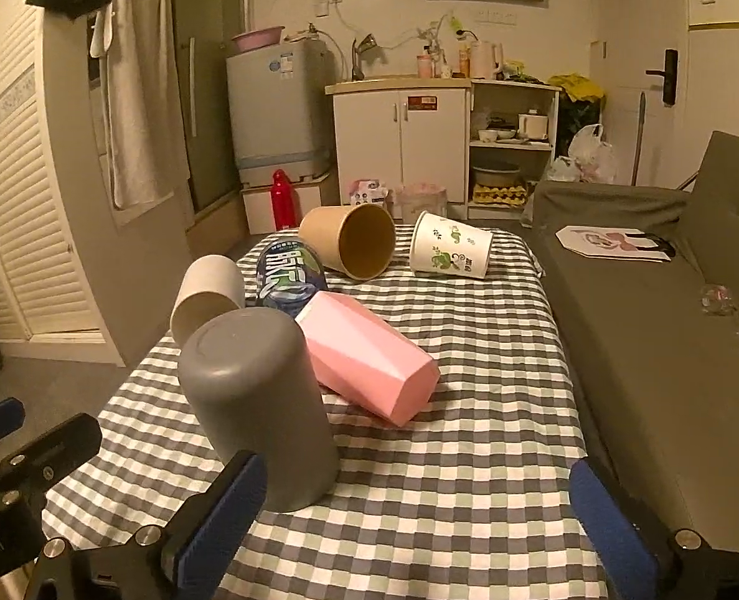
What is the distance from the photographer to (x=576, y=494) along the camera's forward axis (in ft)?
0.286

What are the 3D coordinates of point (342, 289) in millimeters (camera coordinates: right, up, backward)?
(-30, 12, -425)

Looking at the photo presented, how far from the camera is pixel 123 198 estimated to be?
1.160 m

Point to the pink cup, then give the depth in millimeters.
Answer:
[366, 356], 238 millimeters

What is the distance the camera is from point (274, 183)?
1941 mm

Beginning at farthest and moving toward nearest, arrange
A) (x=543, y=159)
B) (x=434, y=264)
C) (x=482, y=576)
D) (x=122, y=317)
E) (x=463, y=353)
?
(x=543, y=159) > (x=122, y=317) > (x=434, y=264) > (x=463, y=353) > (x=482, y=576)

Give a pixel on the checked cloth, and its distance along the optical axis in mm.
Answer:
(451, 459), 218 mm

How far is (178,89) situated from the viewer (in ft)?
4.632

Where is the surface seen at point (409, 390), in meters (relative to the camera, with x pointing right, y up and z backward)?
(0.024, -0.055, -0.230)

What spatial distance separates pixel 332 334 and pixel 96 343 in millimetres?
1380

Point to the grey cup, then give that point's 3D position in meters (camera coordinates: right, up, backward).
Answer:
[260, 409], at (-0.050, -0.048, -0.163)

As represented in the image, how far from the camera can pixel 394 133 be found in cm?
191.8

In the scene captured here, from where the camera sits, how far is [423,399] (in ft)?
0.828

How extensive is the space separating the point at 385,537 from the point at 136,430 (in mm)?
221

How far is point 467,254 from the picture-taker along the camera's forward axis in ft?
1.293

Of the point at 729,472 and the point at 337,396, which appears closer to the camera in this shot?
the point at 337,396

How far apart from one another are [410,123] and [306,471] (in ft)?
6.524

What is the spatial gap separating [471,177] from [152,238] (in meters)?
1.658

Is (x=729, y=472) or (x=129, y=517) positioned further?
(x=729, y=472)

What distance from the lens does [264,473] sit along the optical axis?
101mm
